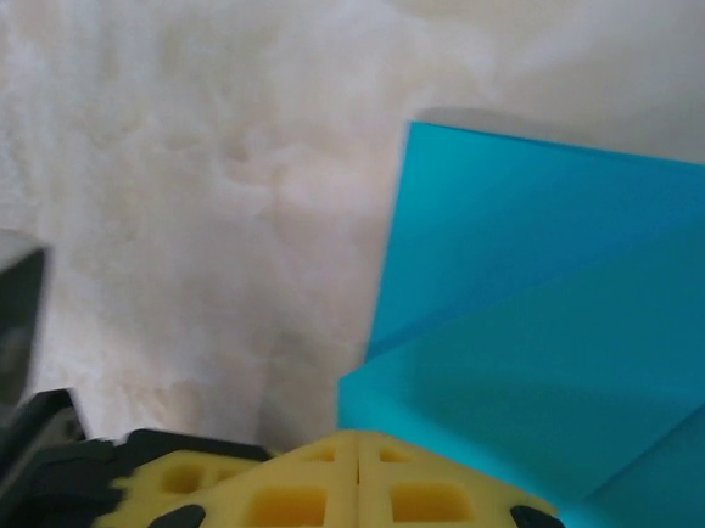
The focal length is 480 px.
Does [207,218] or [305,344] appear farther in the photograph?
[207,218]

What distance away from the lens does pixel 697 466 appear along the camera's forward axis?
0.234 ft

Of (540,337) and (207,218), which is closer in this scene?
(540,337)

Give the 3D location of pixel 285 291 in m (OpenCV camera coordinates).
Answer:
(-0.019, 0.008, 0.138)

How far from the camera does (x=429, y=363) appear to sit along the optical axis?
4.10 inches

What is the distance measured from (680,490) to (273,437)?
0.361ft

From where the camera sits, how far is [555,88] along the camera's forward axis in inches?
3.28

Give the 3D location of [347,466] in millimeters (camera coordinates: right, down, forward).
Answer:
(-1, 32, 74)

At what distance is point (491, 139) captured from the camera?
0.090 m

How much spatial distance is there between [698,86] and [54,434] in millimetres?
168

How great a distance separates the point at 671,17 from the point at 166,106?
15.4 cm

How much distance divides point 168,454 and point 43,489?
0.089 feet

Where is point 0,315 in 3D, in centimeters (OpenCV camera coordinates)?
(-5.8, 0.9, 7.8)

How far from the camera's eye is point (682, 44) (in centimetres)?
7.1

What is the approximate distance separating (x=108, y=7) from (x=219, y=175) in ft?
0.333

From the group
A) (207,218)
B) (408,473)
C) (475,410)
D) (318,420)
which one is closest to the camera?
(408,473)

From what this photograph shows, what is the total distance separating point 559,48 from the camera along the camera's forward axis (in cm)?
8.2

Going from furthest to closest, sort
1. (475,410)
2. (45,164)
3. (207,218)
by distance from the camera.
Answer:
(45,164) → (207,218) → (475,410)

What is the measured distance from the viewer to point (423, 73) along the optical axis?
0.101 m

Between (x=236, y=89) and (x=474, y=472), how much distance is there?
122 mm

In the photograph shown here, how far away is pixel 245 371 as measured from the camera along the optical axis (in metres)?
0.156

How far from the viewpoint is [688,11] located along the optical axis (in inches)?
2.75
